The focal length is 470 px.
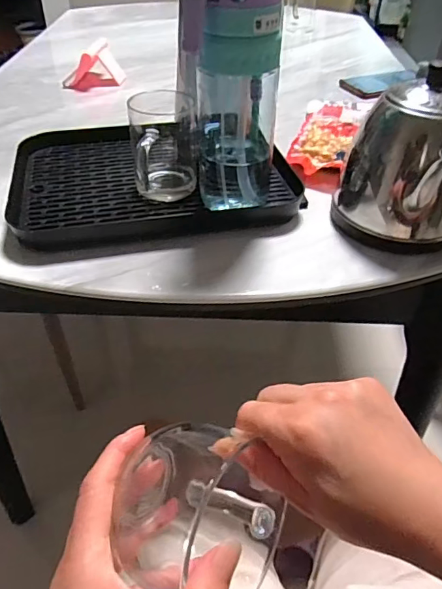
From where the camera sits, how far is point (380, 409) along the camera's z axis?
258 mm

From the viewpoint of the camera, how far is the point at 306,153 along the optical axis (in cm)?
59.9

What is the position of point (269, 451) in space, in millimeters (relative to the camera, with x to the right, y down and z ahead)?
(27, 86, 259)

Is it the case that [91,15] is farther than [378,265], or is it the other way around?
[91,15]

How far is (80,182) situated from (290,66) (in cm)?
59.5

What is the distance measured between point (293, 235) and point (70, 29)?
90.1 centimetres

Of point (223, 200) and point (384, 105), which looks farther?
point (223, 200)

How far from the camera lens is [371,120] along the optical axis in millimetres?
465

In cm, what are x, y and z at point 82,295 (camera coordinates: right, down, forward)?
(-12.8, 0.1, 43.2)

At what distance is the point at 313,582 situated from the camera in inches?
20.23

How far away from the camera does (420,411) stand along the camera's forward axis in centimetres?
71.9

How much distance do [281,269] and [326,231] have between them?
78 millimetres

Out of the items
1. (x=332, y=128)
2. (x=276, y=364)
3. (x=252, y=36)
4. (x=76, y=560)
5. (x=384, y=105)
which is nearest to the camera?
(x=76, y=560)

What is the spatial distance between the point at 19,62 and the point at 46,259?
0.66 metres

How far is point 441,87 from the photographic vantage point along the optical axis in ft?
1.40

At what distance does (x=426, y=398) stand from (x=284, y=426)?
53.8 cm

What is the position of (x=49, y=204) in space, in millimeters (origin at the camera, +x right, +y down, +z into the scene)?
(-190, -100, 518)

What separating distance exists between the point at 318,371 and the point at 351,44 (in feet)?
3.78

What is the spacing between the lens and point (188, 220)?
0.51m

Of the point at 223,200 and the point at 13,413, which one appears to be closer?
the point at 223,200

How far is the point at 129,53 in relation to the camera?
964mm

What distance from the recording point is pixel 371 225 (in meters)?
0.49

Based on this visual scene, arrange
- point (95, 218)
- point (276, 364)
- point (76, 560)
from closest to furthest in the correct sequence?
point (76, 560), point (95, 218), point (276, 364)
